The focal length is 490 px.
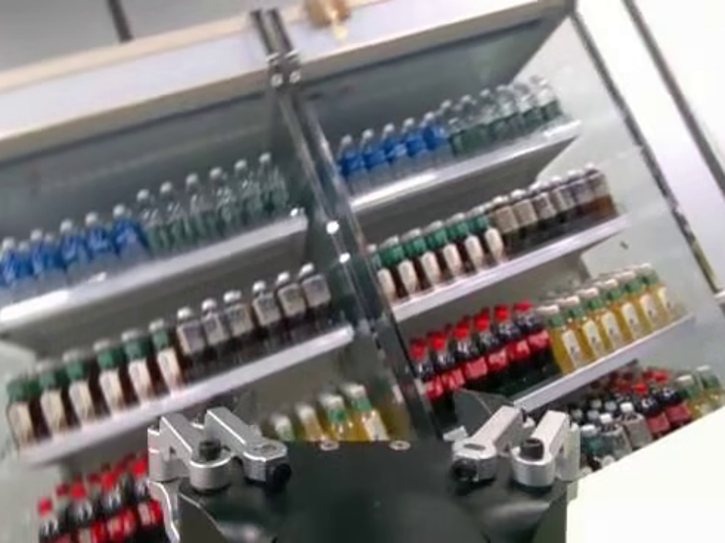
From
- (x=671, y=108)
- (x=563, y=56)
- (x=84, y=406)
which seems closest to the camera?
(x=84, y=406)

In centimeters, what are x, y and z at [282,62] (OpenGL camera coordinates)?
(-22.2, 57.6, -132.2)

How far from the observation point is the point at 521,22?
58.43 inches

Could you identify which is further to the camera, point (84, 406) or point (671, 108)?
point (671, 108)

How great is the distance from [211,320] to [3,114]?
2.499ft

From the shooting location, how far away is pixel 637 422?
1399 millimetres

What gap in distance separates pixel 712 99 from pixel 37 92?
291.5 centimetres

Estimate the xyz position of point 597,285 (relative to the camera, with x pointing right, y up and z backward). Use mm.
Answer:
(720, -44, -1539)

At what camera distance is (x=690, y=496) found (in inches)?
19.53

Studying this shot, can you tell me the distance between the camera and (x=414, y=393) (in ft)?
3.92

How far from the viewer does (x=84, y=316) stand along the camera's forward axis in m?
1.34

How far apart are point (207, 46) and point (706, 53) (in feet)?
8.26

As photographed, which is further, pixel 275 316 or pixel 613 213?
pixel 613 213

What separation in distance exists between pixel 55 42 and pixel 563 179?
2.15 metres

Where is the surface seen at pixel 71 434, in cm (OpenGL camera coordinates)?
(-69.3, -38.8, -109.4)

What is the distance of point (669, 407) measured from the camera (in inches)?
56.57

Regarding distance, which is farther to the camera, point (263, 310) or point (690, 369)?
point (690, 369)

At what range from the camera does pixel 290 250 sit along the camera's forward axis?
5.004ft

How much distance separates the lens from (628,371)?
5.306 feet

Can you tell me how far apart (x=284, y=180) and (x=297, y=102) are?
239 millimetres

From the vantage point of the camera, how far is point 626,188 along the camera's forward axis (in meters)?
1.60

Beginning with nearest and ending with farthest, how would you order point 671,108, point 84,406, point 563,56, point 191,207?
point 84,406 < point 191,207 < point 563,56 < point 671,108

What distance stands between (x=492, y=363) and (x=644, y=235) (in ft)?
2.27
